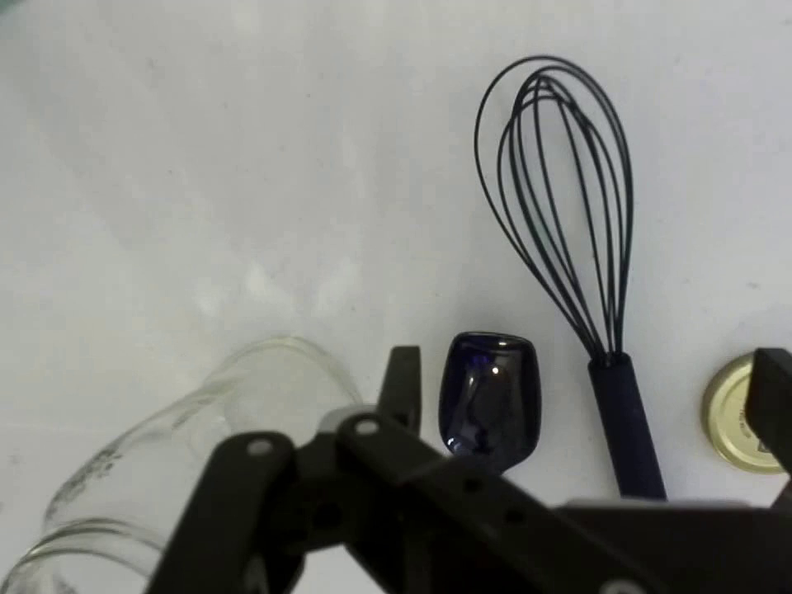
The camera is 31.1 cm above the table.
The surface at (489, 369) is 3.7 cm above the table.
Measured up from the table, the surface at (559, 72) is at 0.0 cm.
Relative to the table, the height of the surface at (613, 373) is 2.8 cm.
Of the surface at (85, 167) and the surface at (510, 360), the surface at (510, 360) is higher.
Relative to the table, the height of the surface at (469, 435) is 3.7 cm.
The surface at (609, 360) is 2.6 cm above the table.
